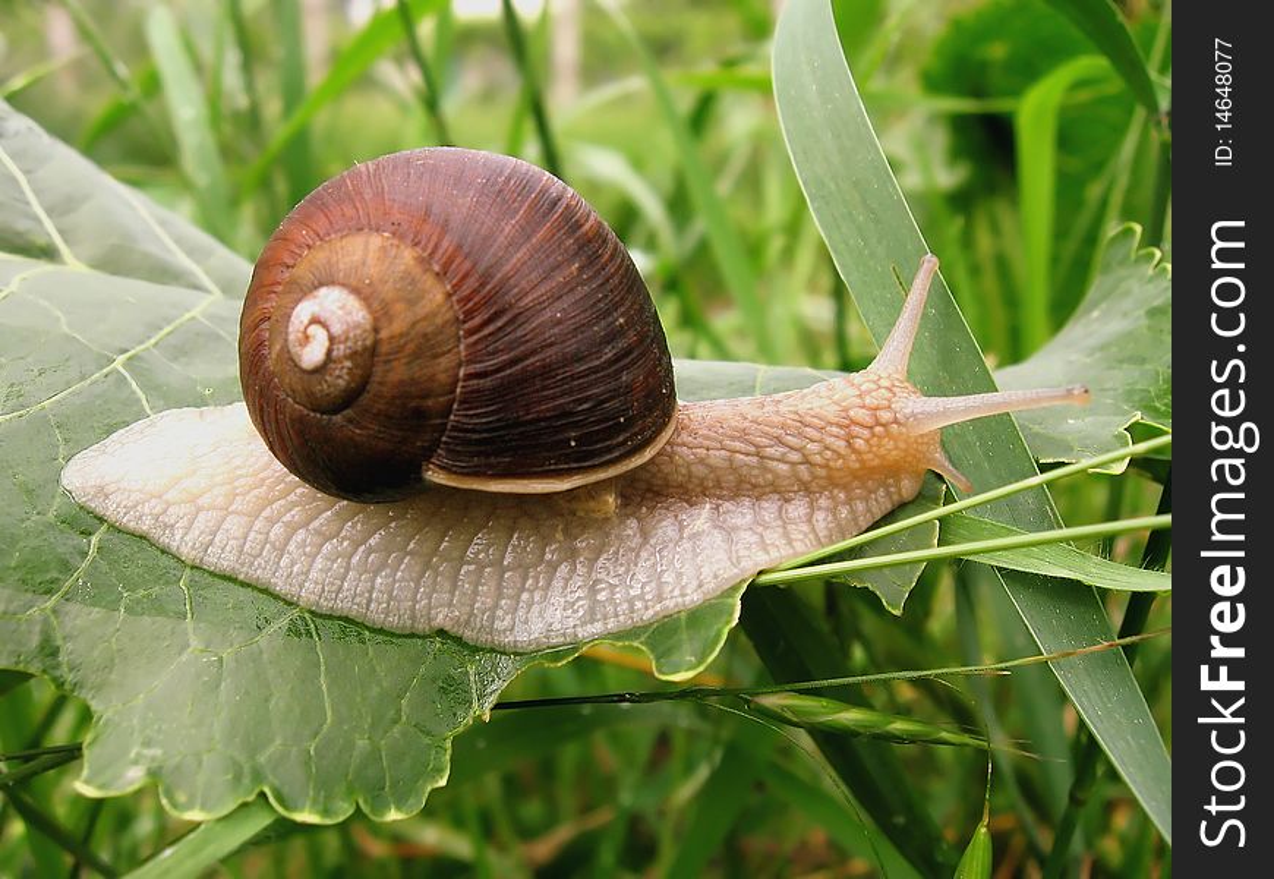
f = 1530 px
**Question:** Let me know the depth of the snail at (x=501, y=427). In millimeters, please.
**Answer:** Roughly 131 mm.

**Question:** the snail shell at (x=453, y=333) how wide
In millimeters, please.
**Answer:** Roughly 36 mm.

